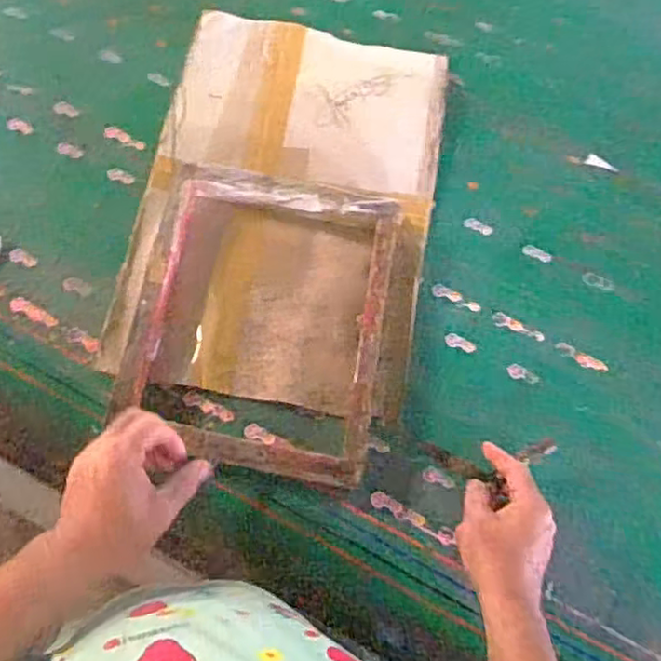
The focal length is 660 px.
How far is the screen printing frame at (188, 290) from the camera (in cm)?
74.1
